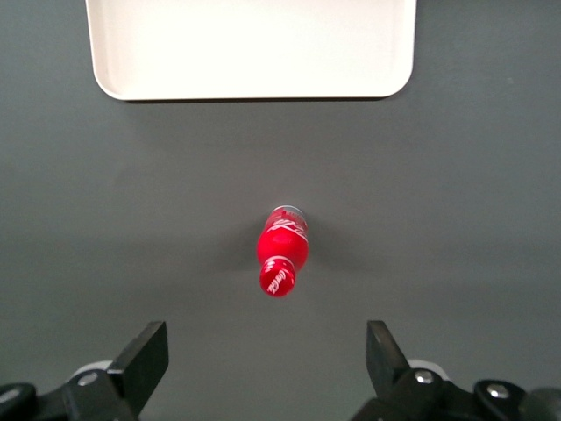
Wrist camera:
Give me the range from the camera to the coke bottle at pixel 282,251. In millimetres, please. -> Approx. 307 millimeters.
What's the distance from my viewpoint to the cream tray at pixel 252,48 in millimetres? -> Approx. 405 millimeters.
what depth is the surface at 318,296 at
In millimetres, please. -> Approx. 468 millimeters.
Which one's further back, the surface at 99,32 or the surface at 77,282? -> The surface at 77,282.
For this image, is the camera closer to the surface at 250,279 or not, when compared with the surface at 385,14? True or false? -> False.
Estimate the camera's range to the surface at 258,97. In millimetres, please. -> Approx. 418 millimeters.
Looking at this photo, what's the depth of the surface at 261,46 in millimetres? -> Approx. 405 millimeters.
